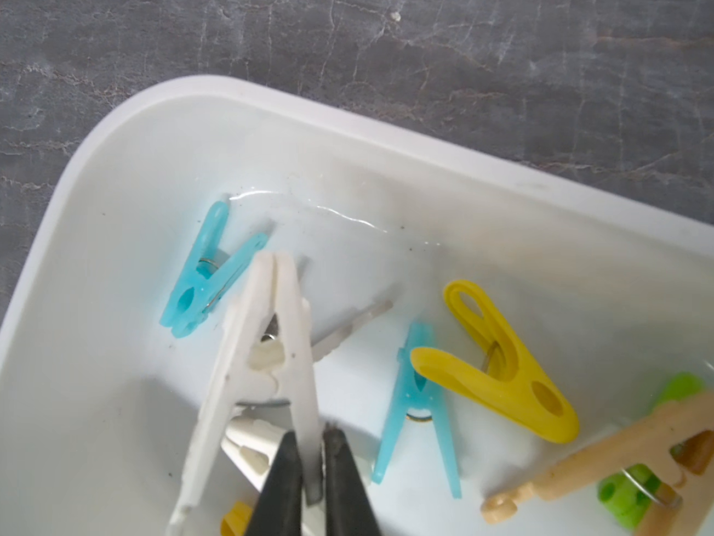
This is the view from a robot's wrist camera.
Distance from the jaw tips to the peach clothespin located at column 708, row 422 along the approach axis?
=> The forward distance from the fingertips along the approach axis to the peach clothespin located at column 708, row 422 is 10 millimeters.
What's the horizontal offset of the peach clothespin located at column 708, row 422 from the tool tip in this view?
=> The sideways correction needed to align the end effector with the peach clothespin located at column 708, row 422 is 112 millimeters to the right.
